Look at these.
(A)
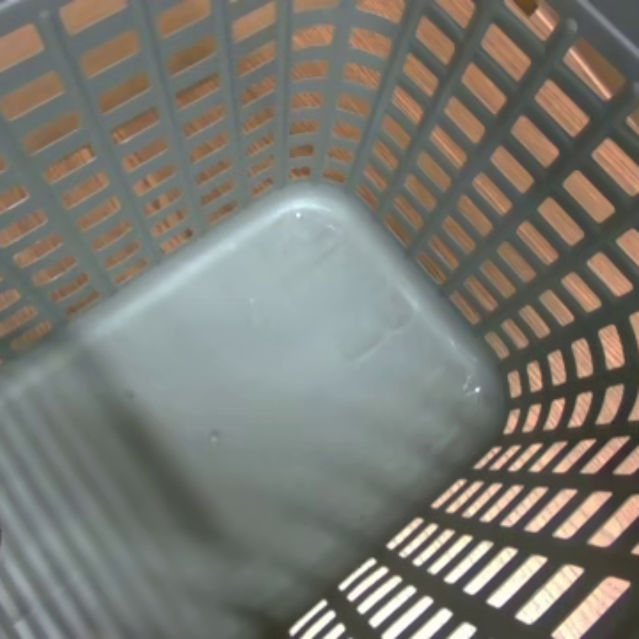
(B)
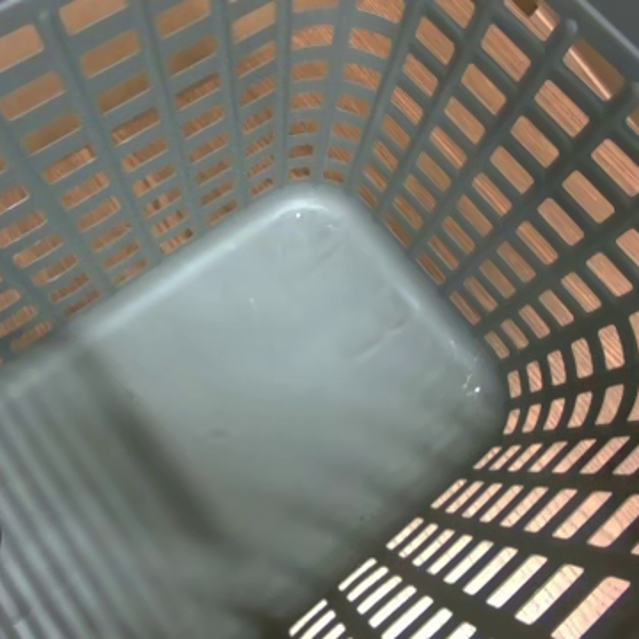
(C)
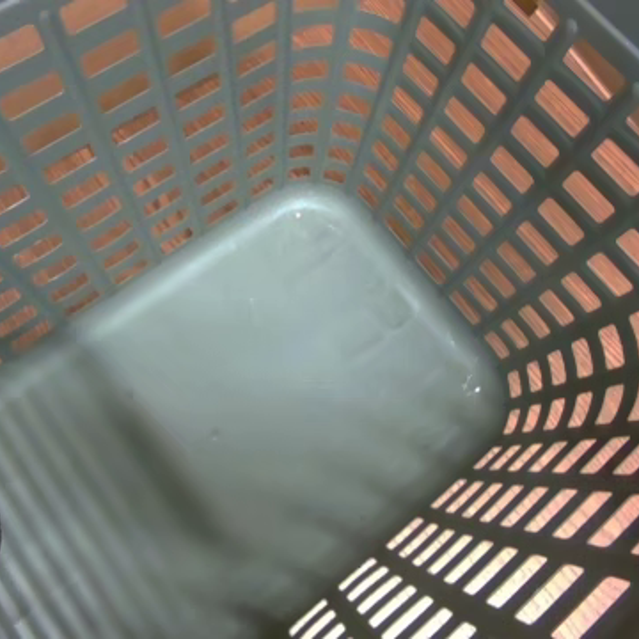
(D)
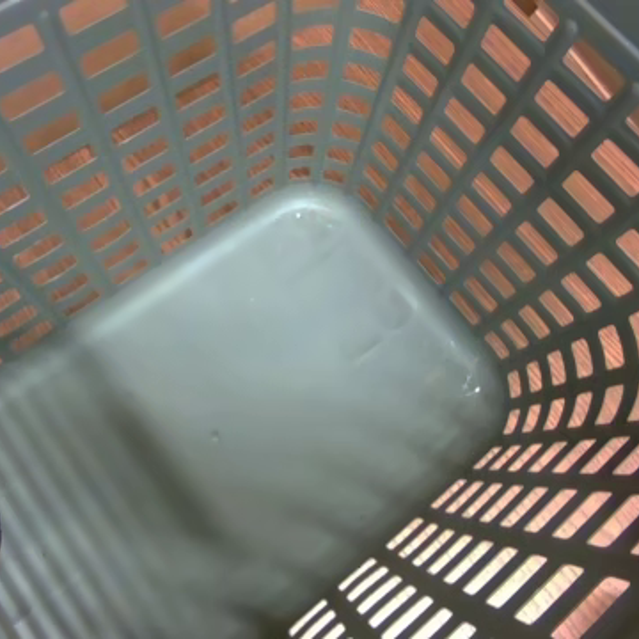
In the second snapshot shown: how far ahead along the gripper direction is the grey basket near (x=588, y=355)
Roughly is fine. 192 millimetres
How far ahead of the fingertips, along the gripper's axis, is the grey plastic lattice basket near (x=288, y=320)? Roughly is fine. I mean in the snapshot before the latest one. 288 millimetres
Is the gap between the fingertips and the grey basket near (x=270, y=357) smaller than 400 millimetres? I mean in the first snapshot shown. Yes
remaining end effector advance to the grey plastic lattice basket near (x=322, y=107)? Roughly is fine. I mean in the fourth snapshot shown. 293 millimetres
